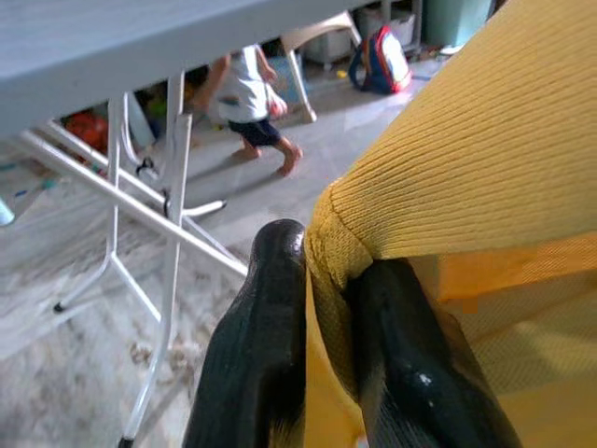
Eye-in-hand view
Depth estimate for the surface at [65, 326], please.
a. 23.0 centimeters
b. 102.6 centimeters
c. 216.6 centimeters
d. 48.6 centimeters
b.
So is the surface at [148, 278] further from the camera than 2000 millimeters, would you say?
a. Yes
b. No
b.
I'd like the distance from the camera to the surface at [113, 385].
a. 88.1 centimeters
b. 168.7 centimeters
a.
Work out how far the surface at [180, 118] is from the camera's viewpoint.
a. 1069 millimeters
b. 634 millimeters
b.
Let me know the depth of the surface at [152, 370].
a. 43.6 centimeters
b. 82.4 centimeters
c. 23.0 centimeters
b.
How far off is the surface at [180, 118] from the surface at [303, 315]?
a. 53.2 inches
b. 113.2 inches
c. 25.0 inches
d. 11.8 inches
c.
